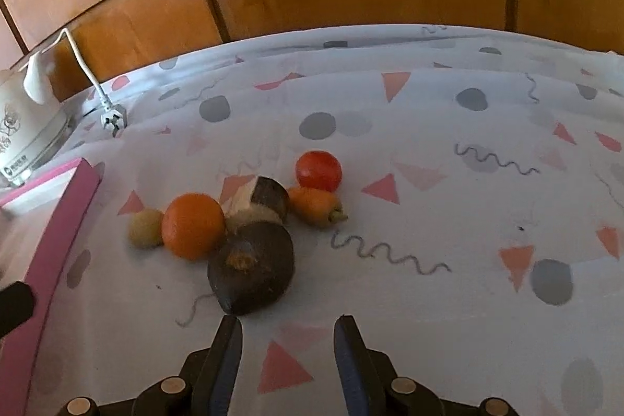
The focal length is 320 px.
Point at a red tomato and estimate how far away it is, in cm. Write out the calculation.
Location: (318, 169)
Opposite edges: (295, 165), (341, 174)
Size in pixels = √((341 - 295)² + (174 - 165)²) = 47 px
Actual size ≈ 2.9 cm
Depth = focal length × actual size / size in pixels = 320 × 2.9 / 47 = 19.7 cm
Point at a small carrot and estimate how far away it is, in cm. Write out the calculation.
Location: (315, 207)
Opposite edges: (290, 204), (343, 210)
Size in pixels = √((343 - 290)² + (210 - 204)²) = 53 px
Actual size ≈ 3.1 cm
Depth = focal length × actual size / size in pixels = 320 × 3.1 / 53 = 18.7 cm
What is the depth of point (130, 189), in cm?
24.4
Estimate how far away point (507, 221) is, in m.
0.160
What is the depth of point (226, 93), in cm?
27.4
